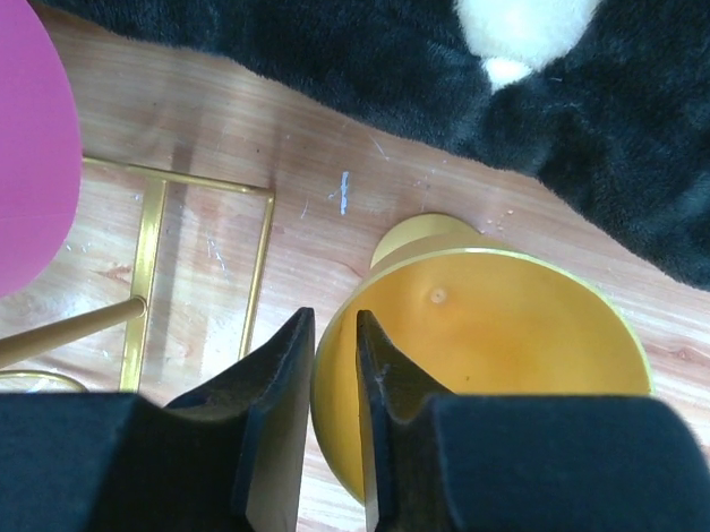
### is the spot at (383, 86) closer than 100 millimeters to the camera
No

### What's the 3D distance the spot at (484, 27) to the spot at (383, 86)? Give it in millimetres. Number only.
37

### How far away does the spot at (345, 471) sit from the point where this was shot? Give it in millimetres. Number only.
138

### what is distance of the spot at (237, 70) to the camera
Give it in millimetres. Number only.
264

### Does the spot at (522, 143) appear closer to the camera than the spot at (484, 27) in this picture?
No

